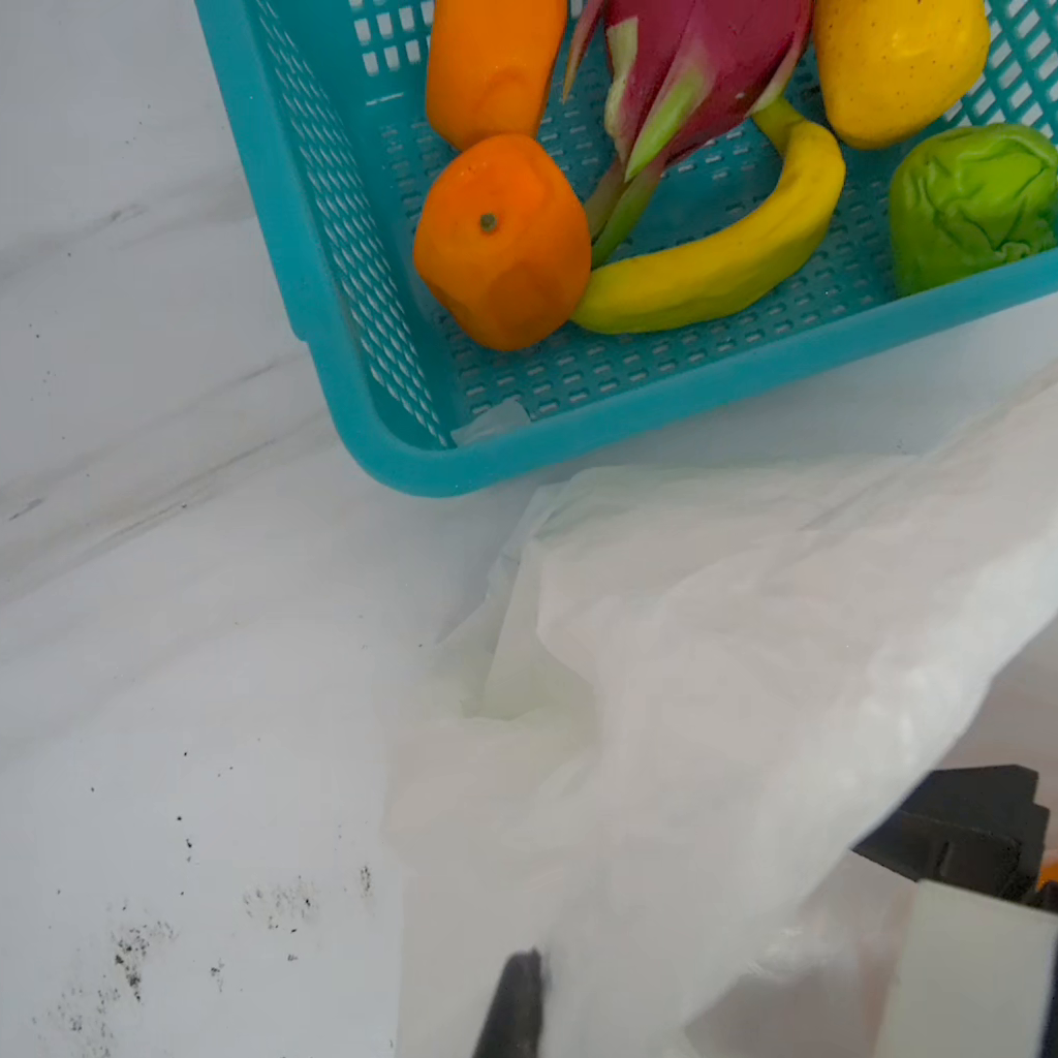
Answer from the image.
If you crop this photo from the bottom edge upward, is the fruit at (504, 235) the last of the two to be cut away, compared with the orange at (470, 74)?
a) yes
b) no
b
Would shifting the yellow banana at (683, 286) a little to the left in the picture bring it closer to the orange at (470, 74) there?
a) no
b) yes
b
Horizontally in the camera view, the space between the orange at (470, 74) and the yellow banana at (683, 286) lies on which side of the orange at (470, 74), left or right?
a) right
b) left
a
